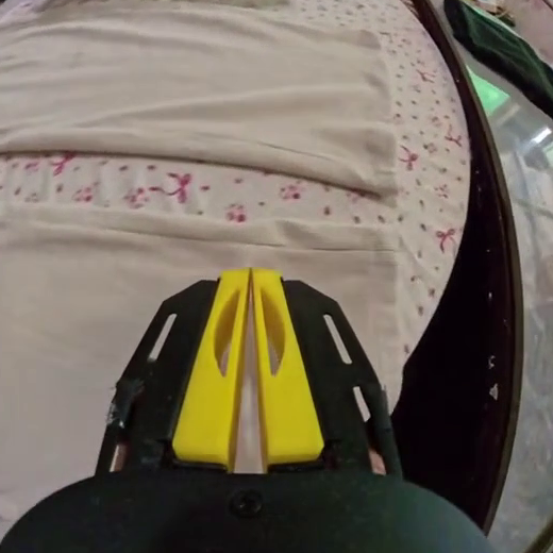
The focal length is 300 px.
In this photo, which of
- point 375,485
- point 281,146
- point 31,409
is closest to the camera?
point 375,485

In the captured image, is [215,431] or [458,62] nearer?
[215,431]

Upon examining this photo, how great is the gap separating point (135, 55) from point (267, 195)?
209mm

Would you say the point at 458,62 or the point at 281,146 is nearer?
the point at 281,146

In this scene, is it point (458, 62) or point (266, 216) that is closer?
point (266, 216)

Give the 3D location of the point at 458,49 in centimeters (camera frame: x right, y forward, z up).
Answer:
(26.8, 30.2, 31.4)

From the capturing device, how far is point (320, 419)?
6.6cm

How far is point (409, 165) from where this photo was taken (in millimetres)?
246

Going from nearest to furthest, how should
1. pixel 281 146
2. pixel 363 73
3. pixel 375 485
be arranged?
pixel 375 485
pixel 281 146
pixel 363 73

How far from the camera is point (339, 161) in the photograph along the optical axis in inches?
8.76

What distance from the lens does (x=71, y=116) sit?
0.20m

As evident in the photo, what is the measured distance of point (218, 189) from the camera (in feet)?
0.67

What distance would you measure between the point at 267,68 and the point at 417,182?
0.580 ft

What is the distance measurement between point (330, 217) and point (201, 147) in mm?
111

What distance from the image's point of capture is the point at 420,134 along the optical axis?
0.26 metres

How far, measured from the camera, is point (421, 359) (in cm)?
23.8

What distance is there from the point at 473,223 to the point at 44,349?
38.8cm

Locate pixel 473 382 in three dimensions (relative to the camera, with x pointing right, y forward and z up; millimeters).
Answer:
(184, 232, -96)

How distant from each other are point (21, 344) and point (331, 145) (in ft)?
0.91

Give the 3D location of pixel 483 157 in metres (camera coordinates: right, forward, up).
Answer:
(0.227, 0.265, 0.125)

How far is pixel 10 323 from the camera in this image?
0.490 ft

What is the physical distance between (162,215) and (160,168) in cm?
4.2

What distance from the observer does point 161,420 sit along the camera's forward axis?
0.06 m
